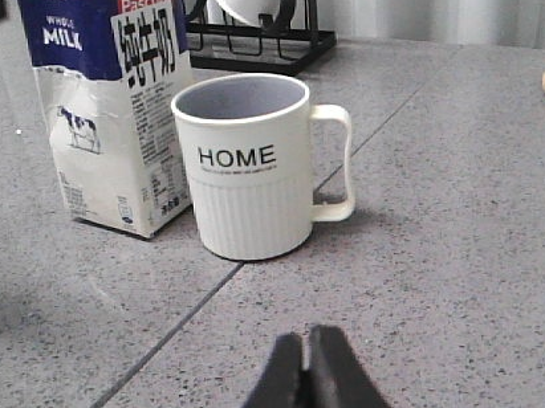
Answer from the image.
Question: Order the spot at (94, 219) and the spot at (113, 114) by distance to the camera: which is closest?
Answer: spot at (113, 114)

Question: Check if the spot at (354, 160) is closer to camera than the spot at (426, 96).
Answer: yes

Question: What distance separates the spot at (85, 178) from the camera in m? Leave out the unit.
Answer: 0.434

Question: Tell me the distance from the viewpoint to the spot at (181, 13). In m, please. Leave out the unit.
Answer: 0.406

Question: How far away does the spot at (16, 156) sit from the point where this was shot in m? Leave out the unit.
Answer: 0.569

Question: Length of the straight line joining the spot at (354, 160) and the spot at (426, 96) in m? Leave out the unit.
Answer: 0.149

